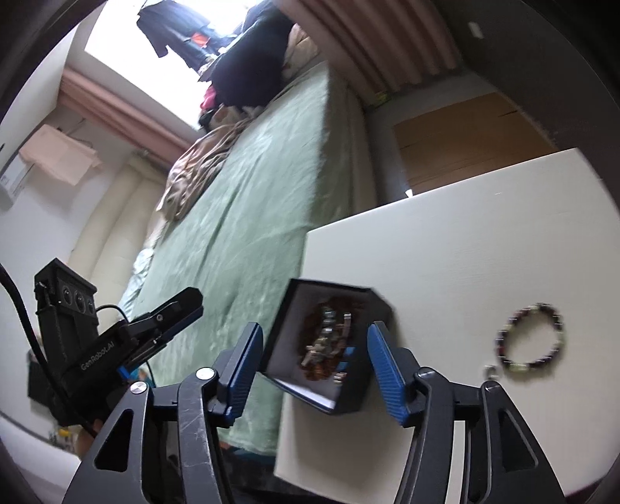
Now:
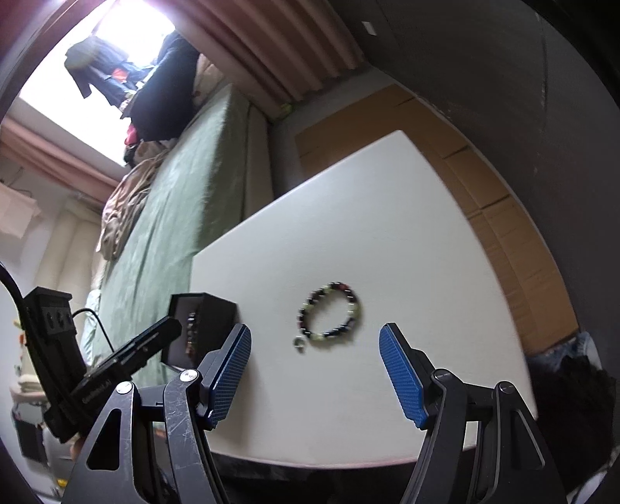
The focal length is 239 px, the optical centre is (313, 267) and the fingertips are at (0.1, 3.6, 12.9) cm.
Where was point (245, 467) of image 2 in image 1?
out of view
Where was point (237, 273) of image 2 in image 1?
[392, 267]
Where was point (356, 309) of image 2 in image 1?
[562, 339]
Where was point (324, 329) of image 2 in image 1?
[526, 359]
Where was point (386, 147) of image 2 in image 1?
[560, 165]
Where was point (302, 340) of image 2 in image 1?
[496, 369]
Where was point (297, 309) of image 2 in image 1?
[495, 331]
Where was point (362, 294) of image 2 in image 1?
[568, 321]
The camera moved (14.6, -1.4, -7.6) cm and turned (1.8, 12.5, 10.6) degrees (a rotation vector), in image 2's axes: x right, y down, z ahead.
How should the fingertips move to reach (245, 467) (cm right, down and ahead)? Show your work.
In image 1: out of view, so can't triangulate
Estimated depth ≈ 22.6 cm
Right of the camera ≈ -9.2 cm
Down from the camera ≈ 26.8 cm
Offset = (right, down, depth) - fingertips = (-9.2, 26.8, 22.6) - (0.1, 3.6, 12.9) = (-9.3, 23.2, 9.7) cm
Would closing now pinch that exact spot? no
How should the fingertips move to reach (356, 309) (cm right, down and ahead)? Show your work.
In image 1: (562, 339)
Lens distortion: too large to triangulate
Estimated depth ≈ 22.8 cm
Right of the camera = (x - centre x) · depth / focal length = (356 - 313) · 22.8 / 239 = 4.1 cm
Down from the camera = (y - centre y) · depth / focal length = (309 - 267) · 22.8 / 239 = 4.0 cm
Offset = (right, down, depth) - fingertips = (4.1, 4.0, 22.8) - (0.1, 3.6, 12.9) = (4.0, 0.4, 9.9) cm
Would closing now pinch that exact spot? no
